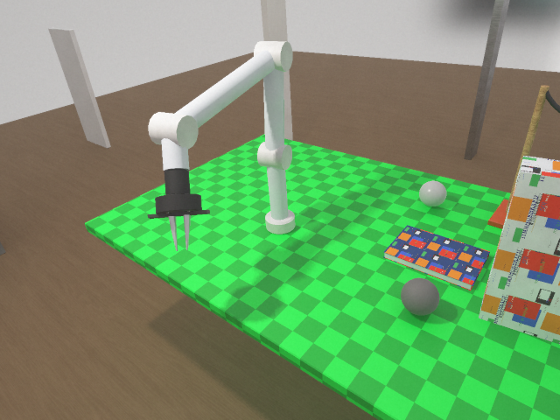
Estimate depth: pixel column 221, row 178. I need it in meters. A rough figure will do. Format: JSON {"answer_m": 1.25}
Compute the depth of the ball at column 432, row 193 in camera coordinates. I need it in meters. A rough figure will do. Format: JSON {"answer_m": 0.98}
What's the camera depth reading for pixel column 377, row 156? I need it in meters. A rough figure will do. Format: JSON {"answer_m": 2.75}
Which is at less depth: the book at column 437, row 256 or pixel column 147, row 381? Format: JSON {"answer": "book at column 437, row 256"}
Let me know the depth of pixel column 36, row 261. I need it in meters. A rough figure will do. Format: JSON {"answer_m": 1.98}
What's the distance between the ball at column 432, row 193 and the book at column 437, row 256? I need it in meters. A rough figure will do. Format: JSON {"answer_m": 0.21}
If you stretched a string from pixel column 313, row 355 straight to pixel column 377, row 156, how long would it be? I need it in meters. A rough figure will do. Format: JSON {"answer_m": 2.27}
